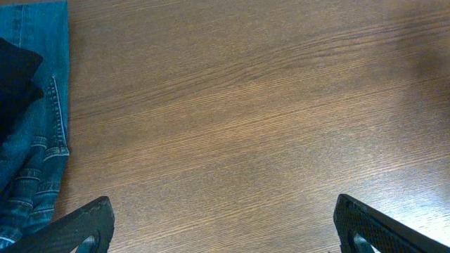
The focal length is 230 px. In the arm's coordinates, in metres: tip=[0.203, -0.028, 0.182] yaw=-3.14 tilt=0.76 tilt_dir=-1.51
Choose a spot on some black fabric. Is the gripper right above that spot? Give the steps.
Black fabric: at (21, 60)
Going straight down, the gripper lands at: (232, 201)
Gap right in the picture ≈ -0.259 m
Gap up in the picture ≈ 0.162 m
Picture right, in the arm's axes = (cos(yaw), sin(yaw)) = (cos(-3.14), sin(-3.14)) = (-1.000, -0.002)
Picture up, in the arm's axes = (-sin(yaw), cos(yaw)) = (0.002, -1.000)
Move = gap right × picture right + gap up × picture up = -0.259 × (-1.000, -0.002) + 0.162 × (0.002, -1.000) = (0.259, -0.161) m
Target = tip + move = (0.203, -0.028) + (0.259, -0.161) = (0.462, -0.189) m
Length of the move = √(0.259² + (-0.161)²) = 0.305 m
Lined up (within 0.02 m)? 0.305 ≥ 0.02, so no
